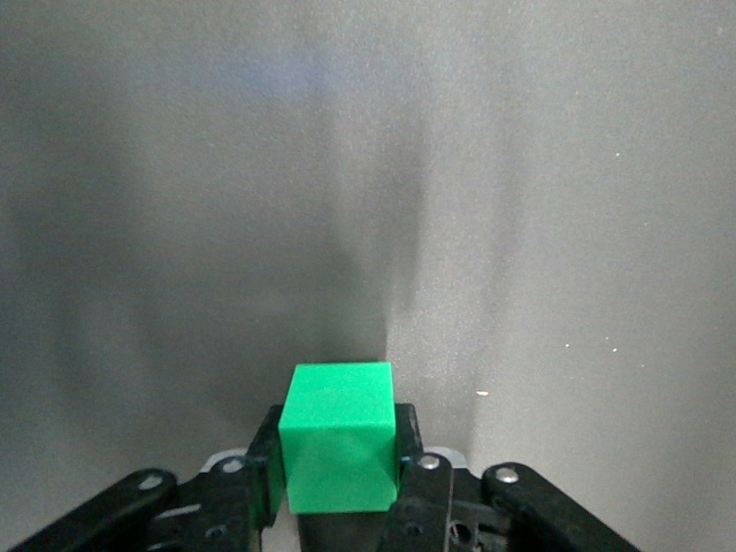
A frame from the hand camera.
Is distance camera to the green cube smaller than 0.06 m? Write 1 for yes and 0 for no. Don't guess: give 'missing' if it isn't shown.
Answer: 0
